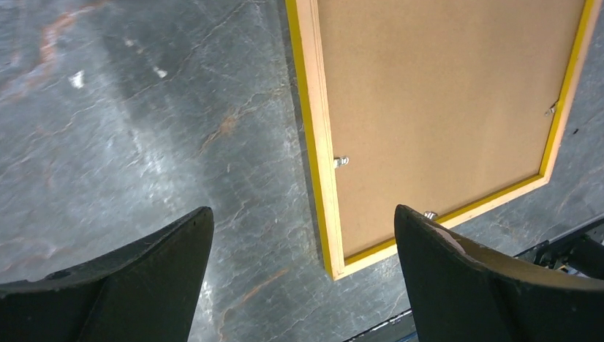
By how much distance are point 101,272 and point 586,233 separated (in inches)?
30.41

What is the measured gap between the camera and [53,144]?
0.20 metres

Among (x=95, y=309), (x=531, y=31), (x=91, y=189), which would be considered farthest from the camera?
(x=531, y=31)

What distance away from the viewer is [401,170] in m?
0.33

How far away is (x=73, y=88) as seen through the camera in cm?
19.5

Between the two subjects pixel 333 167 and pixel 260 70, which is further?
pixel 333 167

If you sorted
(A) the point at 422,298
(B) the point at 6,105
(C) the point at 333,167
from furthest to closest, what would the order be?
(C) the point at 333,167 > (B) the point at 6,105 > (A) the point at 422,298

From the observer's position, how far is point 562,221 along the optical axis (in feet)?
1.76

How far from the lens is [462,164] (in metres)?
0.36

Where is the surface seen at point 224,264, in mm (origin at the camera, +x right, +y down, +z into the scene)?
(-72, 87, 295)

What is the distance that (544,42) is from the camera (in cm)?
33.3

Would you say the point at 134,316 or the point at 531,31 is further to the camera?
the point at 531,31

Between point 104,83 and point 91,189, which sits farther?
point 91,189

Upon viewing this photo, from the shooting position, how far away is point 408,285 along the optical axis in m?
0.13

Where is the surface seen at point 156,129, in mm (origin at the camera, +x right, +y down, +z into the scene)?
(-103, -29, 224)

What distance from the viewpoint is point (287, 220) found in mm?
302

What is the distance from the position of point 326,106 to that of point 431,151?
144 millimetres

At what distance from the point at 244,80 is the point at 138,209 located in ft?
0.42

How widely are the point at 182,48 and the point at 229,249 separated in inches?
6.80

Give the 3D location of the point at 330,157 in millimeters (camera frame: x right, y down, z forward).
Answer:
(25, -11, 274)

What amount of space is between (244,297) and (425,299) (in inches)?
9.91

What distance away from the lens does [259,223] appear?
0.957 ft

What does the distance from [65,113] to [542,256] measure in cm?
69.5
